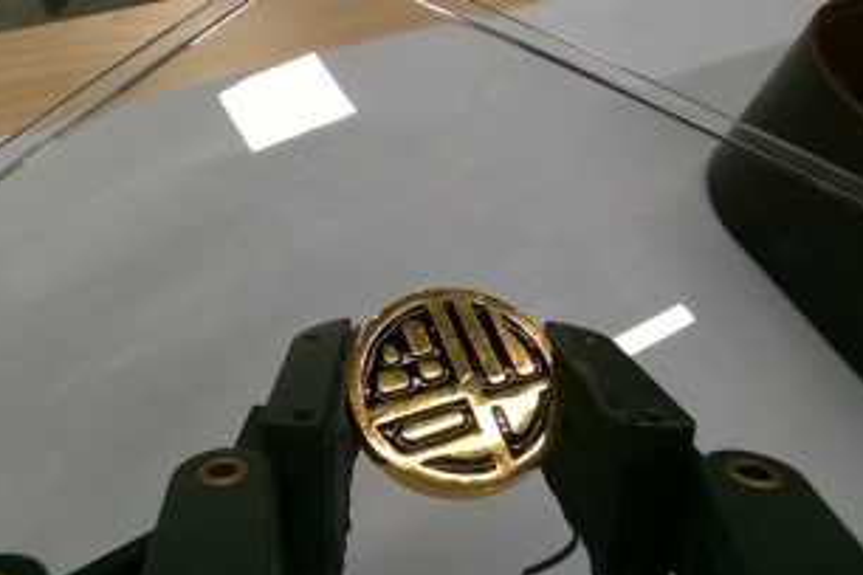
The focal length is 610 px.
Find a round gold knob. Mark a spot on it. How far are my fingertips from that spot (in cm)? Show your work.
Where the fingertips would meet: pixel (447, 379), depth ≈ 11.4 cm
Round gold knob: pixel (455, 401), depth ≈ 8.1 cm
Ahead = object depth − fingertip depth = 8.1 − 11.4 = -3.3 cm
Right of the fingertips ≈ -0.2 cm
Down from the fingertips ≈ 0.1 cm
Distance = √(ahead² + right² + down²) = √((-3.3)² + (-0.2)² + 0.1²) = 3.3 cm
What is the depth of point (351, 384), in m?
0.082
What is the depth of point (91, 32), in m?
0.265
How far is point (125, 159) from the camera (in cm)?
22.2
